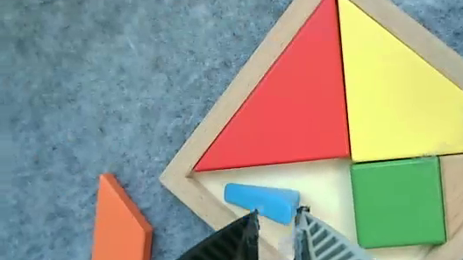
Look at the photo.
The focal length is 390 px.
Copying the photo's arrangement of the green square at (397,193) and the red triangle at (290,121) onto a shelf, which side would the red triangle at (290,121) occupy, left or right?
Options: right | left
Answer: left
If the photo is flipped horizontally, on which side of the red triangle at (290,121) would the yellow triangle at (407,111) appear: left or right?
Options: right | left
Answer: left
Which way should the wrist shift in the image, right or left, to go from hovering above the small blue triangle at (276,204) to hovering above the green square at (397,193)?
Options: right | left
Answer: right
A person stands in front of the camera, facing it. Which of their hands, left or right, is nearer to the yellow triangle at (407,111)?
Options: right | left
Answer: left
